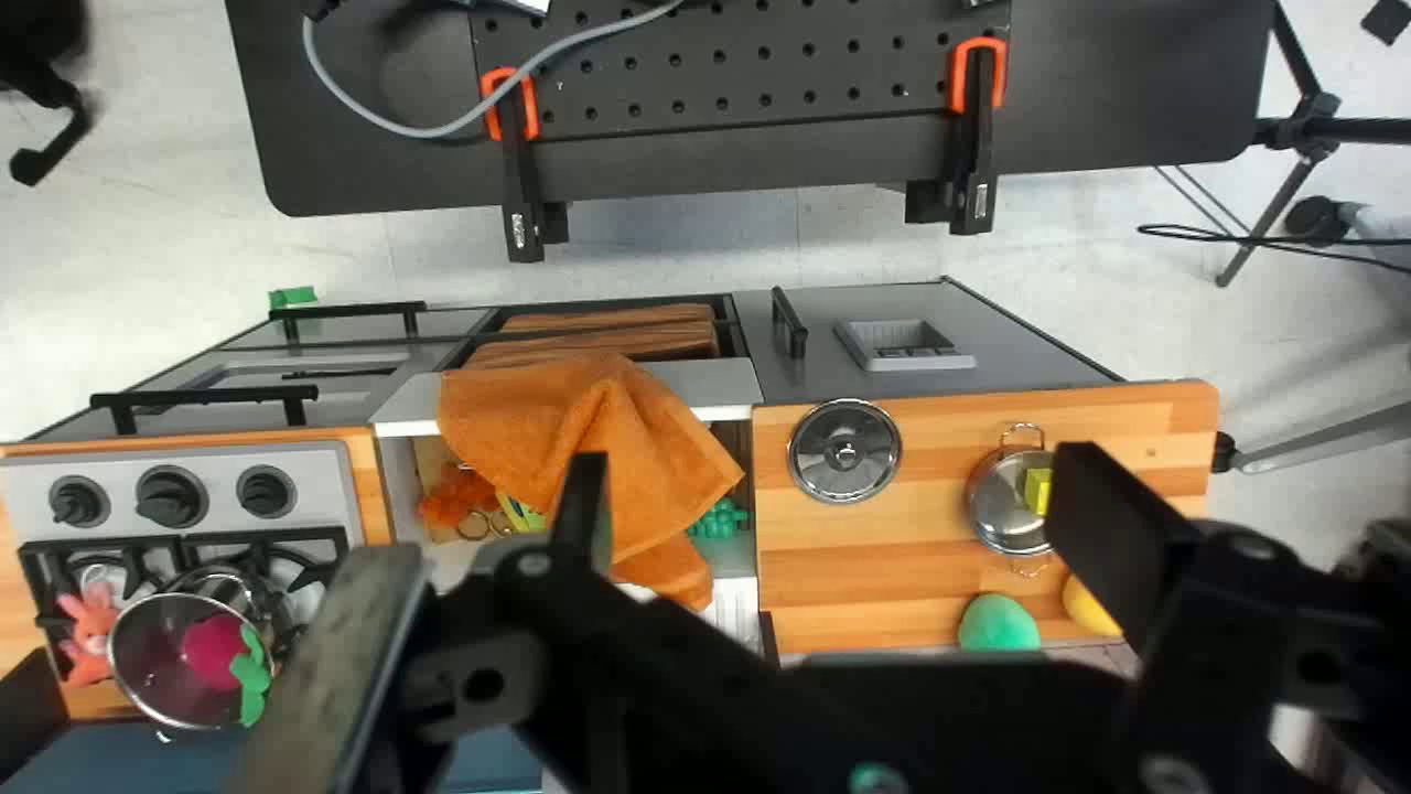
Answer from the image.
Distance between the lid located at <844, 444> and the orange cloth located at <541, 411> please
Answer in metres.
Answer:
0.27
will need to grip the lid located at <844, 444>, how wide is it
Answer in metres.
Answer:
0.10
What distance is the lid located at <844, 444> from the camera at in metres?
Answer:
0.73
